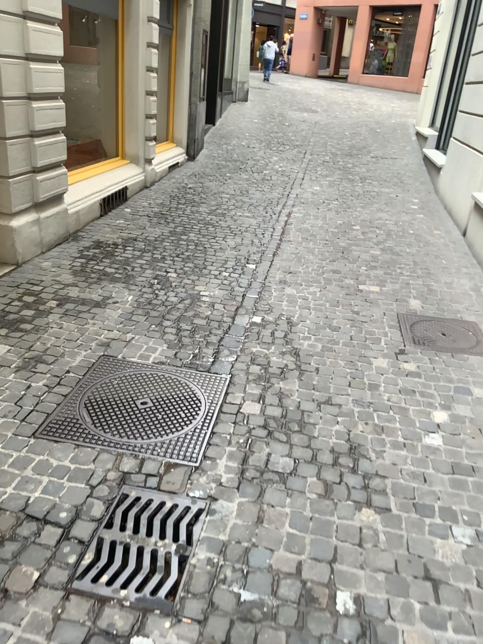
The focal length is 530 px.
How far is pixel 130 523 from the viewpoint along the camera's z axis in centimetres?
212

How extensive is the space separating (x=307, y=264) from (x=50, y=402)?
2.87 metres

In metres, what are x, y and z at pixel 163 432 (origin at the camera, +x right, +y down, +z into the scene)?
(-0.38, 0.58, 2.63)

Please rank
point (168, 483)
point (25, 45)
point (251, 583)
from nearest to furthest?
point (251, 583) → point (168, 483) → point (25, 45)

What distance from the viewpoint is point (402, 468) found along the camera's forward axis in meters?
2.51

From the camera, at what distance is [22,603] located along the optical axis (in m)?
1.75

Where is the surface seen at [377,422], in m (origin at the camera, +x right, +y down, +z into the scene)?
(0.72, 0.57, 2.83)

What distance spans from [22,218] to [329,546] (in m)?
3.54

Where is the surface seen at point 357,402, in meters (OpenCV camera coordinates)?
(0.65, 0.49, 2.99)

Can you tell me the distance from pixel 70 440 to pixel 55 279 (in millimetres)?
2018

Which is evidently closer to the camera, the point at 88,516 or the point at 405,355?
the point at 88,516

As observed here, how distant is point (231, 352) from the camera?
3432 millimetres

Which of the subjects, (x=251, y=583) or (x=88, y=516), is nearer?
(x=251, y=583)

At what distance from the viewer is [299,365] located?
10.9 feet

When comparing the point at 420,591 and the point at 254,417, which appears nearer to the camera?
the point at 420,591

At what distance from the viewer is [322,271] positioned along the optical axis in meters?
4.80

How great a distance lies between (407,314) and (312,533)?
93.9 inches

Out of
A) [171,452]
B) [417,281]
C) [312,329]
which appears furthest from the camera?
[417,281]

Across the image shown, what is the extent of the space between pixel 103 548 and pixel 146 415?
32.2 inches

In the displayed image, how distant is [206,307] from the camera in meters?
4.00

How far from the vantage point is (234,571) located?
6.33 feet

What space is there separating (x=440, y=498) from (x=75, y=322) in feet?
8.08

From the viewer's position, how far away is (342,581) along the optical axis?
1921 mm
